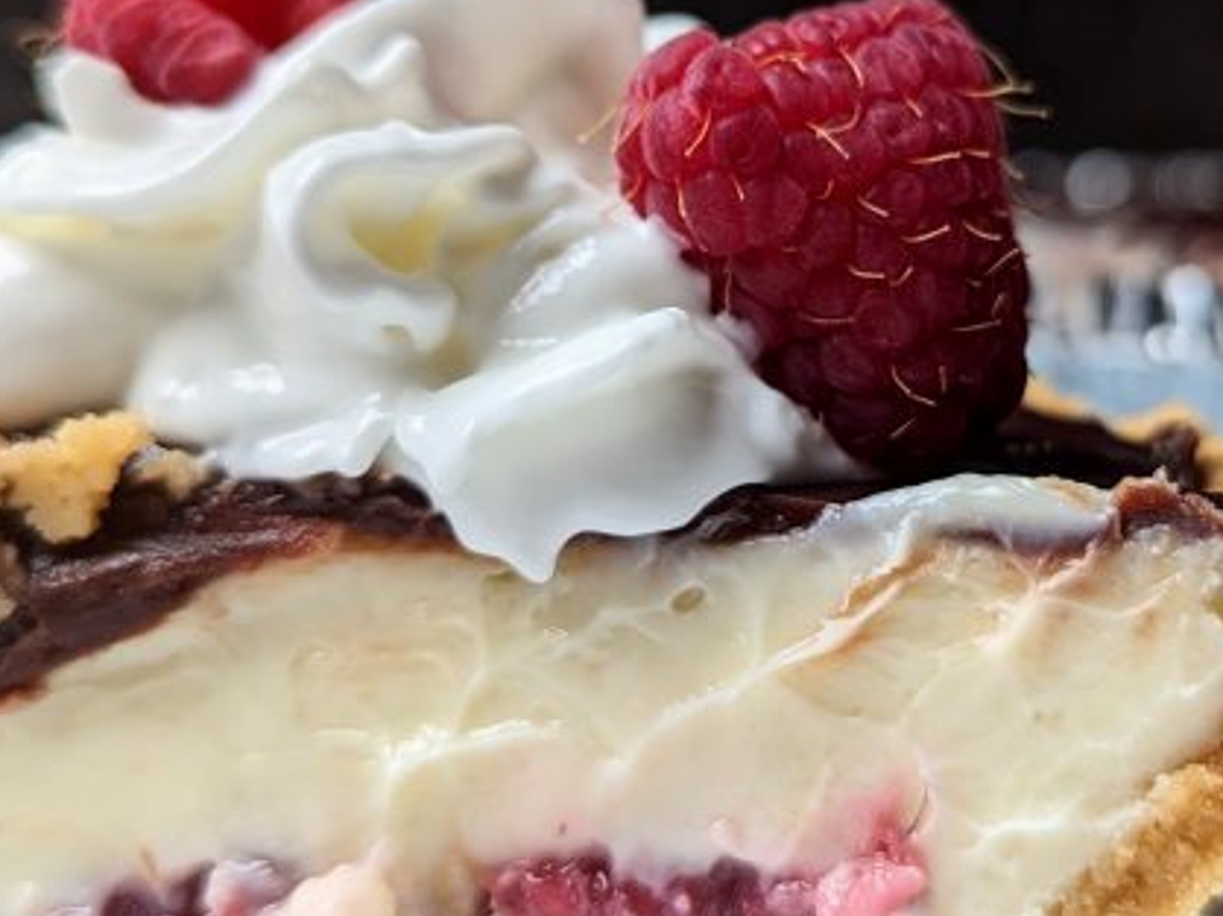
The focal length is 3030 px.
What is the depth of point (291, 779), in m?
0.166
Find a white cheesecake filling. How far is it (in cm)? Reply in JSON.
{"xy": [408, 750], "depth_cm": 16.4}
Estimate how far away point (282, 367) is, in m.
0.166
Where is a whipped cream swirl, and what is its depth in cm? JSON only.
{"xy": [367, 267], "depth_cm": 16.6}
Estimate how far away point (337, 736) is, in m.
0.165
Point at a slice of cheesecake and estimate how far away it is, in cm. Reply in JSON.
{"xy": [411, 782], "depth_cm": 16.4}
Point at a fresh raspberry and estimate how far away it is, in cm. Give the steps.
Position in the image: (847, 218)
Edge pixels: (744, 36), (972, 431)
Span in pixels = sqrt((972 - 744)^2 + (431 - 36)^2) = 456 px
True span ≈ 2.4 cm
Depth = focal length * true span / span in pixels = 3030 * 2.4 / 456 = 15.9 cm
